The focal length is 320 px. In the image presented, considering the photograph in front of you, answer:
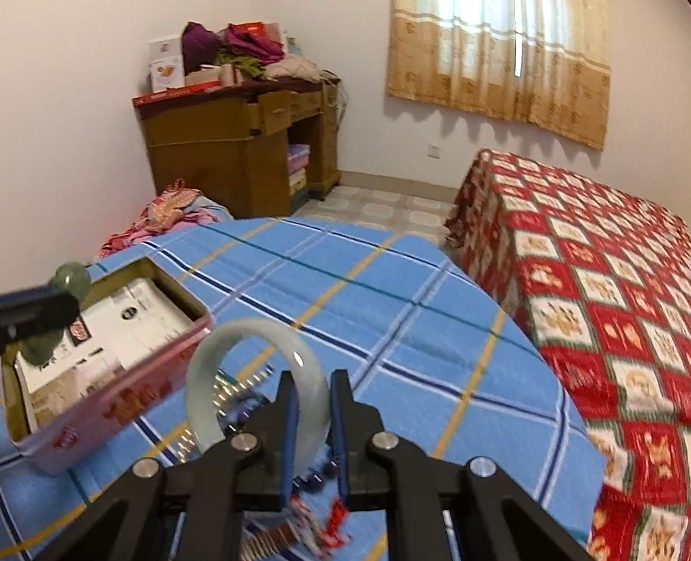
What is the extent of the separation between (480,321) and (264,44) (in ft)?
5.34

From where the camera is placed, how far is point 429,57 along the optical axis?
158.2 centimetres

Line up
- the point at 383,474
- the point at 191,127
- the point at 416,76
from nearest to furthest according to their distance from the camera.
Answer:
the point at 383,474
the point at 191,127
the point at 416,76

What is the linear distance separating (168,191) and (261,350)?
1.20 metres

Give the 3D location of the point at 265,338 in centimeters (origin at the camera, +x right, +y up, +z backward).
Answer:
(-3.1, -2.2, -12.1)

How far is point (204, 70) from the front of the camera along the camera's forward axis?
1085 mm

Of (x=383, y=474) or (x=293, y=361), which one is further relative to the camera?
(x=293, y=361)

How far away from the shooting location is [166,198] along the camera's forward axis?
3.604ft

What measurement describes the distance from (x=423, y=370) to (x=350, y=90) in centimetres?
214.0

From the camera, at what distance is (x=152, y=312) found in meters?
0.28

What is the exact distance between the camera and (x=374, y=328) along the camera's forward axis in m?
0.28

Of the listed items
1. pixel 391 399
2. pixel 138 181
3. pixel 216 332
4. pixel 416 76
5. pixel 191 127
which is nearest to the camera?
pixel 216 332

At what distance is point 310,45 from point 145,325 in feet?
7.22

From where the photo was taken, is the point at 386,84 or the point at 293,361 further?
the point at 386,84

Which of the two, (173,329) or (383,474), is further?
(173,329)

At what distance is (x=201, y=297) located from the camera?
313 millimetres

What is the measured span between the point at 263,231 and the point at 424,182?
6.456 ft

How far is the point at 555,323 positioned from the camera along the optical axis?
0.32 metres

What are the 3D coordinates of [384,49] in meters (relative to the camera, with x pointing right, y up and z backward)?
(0.296, 1.483, -1.668)

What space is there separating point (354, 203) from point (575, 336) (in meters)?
1.87

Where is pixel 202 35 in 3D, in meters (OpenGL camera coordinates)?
(-0.575, 1.086, -0.986)

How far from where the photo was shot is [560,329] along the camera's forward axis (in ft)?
1.01

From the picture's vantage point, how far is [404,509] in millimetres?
53
